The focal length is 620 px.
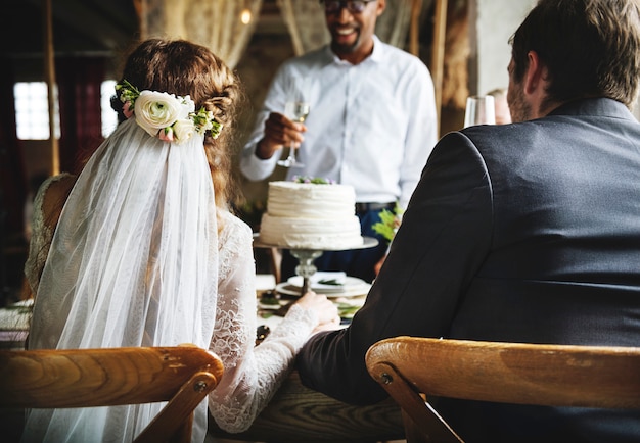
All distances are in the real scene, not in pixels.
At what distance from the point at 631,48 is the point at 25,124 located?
1315cm

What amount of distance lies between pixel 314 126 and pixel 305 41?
3.20m

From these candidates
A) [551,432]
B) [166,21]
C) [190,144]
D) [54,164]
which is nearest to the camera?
[551,432]

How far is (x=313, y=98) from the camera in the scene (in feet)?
11.8

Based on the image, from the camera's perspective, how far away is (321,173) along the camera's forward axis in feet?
11.6

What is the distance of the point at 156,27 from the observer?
5.56 metres

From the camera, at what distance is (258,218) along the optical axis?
7.10m

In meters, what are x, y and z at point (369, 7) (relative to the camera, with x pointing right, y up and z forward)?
(0.26, 1.13, 3.29)

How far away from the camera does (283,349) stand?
1.53m

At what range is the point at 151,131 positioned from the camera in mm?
1335

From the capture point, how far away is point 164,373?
3.17 ft

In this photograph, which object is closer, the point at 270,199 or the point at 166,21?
the point at 270,199

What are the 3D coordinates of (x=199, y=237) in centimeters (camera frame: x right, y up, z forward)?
(-26, -3, 135)

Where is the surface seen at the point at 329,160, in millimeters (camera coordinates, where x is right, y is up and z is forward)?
(55, 342, 3518)

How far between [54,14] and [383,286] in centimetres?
1016

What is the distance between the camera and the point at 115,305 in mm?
1267

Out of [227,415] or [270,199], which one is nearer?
[227,415]

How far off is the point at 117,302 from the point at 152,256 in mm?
126

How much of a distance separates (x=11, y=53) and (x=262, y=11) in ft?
17.4

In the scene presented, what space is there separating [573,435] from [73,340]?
0.98 m

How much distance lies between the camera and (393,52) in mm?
3645

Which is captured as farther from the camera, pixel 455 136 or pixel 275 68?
pixel 275 68

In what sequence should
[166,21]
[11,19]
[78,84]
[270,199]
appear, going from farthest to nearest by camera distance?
[78,84] > [11,19] > [166,21] > [270,199]
